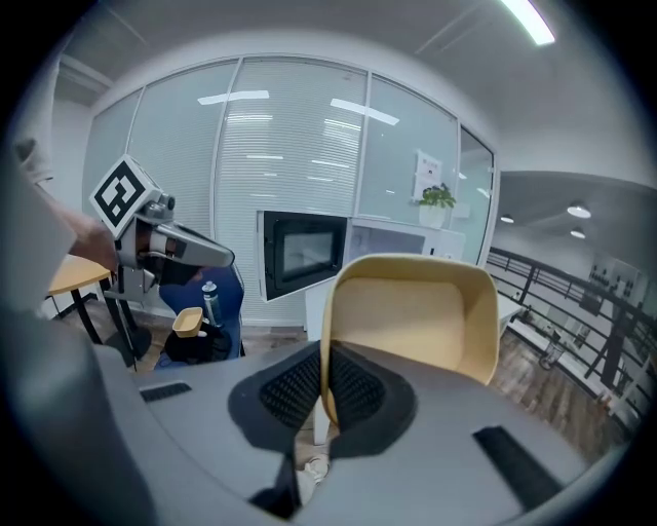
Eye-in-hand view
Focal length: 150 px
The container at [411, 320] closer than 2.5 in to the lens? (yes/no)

No

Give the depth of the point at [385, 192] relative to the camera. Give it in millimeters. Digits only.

1173

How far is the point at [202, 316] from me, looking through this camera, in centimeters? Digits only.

58.1

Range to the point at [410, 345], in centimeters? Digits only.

13.5

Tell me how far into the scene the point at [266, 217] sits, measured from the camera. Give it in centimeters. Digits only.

33.6

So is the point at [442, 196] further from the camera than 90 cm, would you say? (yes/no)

No

